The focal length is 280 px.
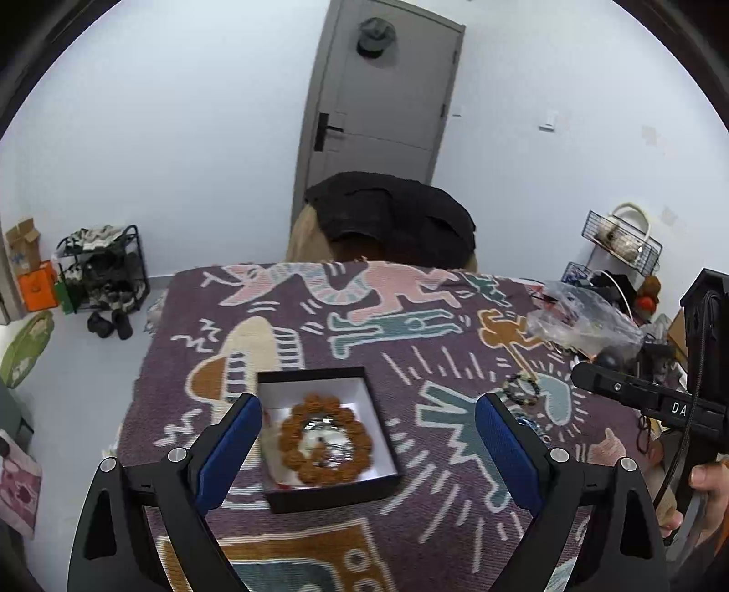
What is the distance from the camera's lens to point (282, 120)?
4.016ft

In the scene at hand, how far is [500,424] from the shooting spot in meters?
0.089

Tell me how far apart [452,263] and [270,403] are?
1.973 ft

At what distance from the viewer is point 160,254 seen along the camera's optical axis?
55.47 inches

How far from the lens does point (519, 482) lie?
0.224 feet

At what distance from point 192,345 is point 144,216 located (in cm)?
158.7

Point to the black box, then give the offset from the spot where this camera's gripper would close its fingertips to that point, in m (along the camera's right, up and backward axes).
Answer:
(329, 437), offset (-0.034, -0.077, -0.111)

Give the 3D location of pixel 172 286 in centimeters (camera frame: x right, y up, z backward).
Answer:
(-32.1, 5.0, -38.1)

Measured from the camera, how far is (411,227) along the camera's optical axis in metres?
0.712

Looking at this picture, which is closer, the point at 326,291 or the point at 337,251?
the point at 326,291

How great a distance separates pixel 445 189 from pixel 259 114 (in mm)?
1196

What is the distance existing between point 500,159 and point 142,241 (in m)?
2.111

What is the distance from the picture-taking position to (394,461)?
0.197m

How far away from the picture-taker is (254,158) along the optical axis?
1.307 meters

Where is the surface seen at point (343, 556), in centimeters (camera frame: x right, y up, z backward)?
(-1.9, -19.0, -16.1)

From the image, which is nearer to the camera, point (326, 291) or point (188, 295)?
point (188, 295)

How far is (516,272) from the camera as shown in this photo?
1.135 meters

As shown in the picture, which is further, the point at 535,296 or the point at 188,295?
the point at 535,296
